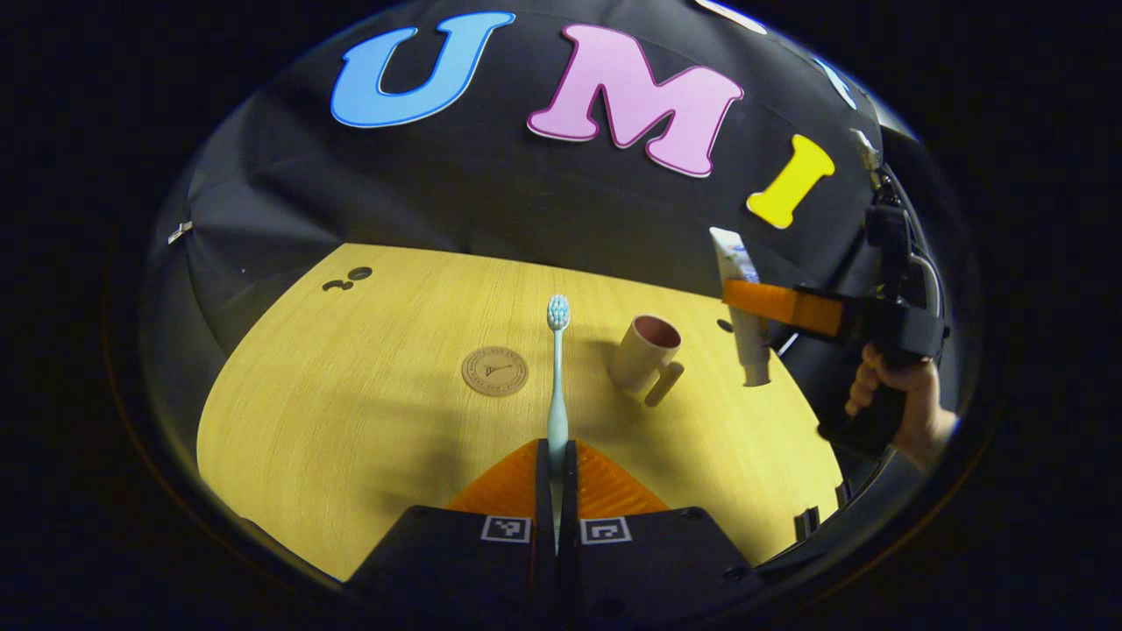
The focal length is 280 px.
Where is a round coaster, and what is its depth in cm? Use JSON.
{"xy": [496, 369], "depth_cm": 35.9}
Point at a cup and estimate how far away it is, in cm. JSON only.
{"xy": [649, 347], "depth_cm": 32.4}
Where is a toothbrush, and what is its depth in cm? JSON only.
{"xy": [558, 303], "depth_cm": 16.9}
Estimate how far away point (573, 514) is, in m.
0.07
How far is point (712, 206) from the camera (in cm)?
47.9
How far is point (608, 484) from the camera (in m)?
0.09
